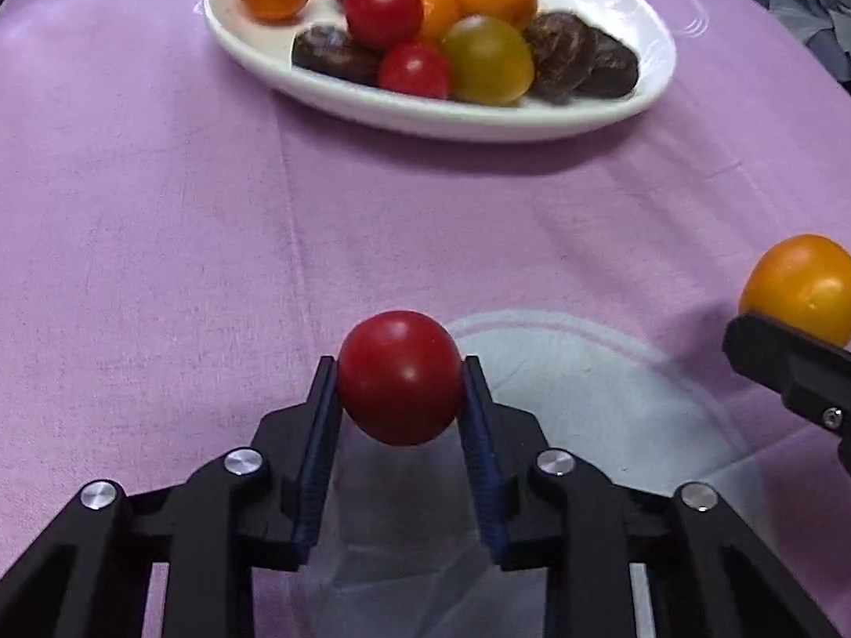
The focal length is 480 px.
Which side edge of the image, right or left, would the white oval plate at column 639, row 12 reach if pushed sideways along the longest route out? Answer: Left.
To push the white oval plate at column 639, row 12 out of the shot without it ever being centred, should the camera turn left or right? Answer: Left.
